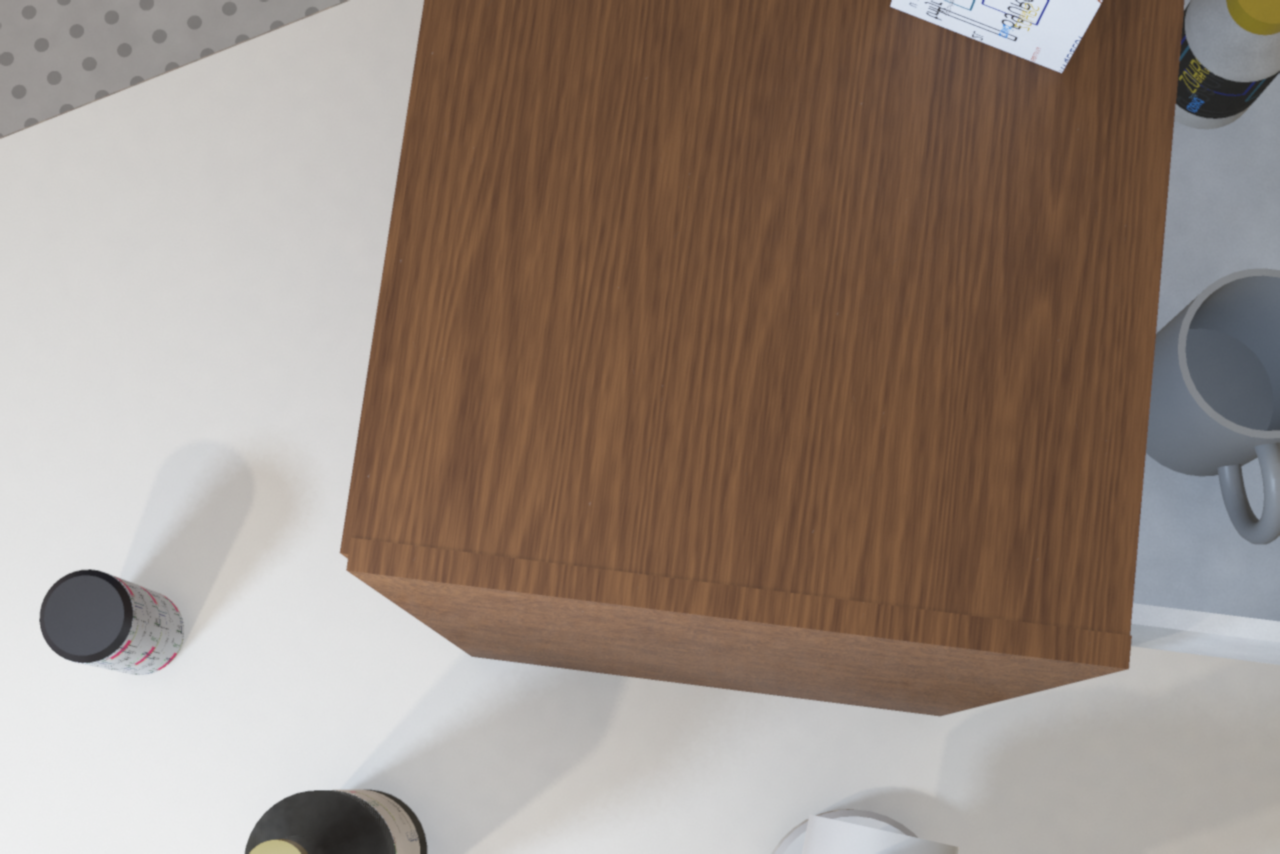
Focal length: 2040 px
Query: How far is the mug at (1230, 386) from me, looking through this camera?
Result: It's about 895 millimetres away.
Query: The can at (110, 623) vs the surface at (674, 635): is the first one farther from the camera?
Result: Yes.
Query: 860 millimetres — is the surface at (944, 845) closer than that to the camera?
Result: No.
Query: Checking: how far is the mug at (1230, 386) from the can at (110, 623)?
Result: Roughly 623 millimetres.
